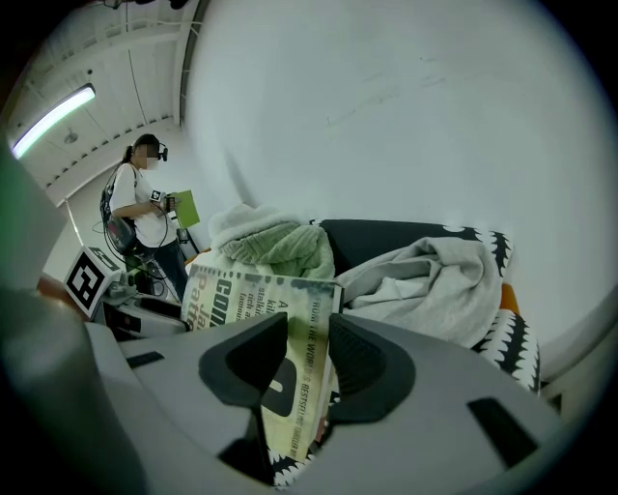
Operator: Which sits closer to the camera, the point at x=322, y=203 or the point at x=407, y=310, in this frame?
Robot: the point at x=407, y=310
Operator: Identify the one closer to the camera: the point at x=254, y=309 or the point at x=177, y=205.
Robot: the point at x=254, y=309
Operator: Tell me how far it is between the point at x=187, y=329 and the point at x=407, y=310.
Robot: 30.2 cm
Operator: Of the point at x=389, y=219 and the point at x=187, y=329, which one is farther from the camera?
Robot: the point at x=389, y=219
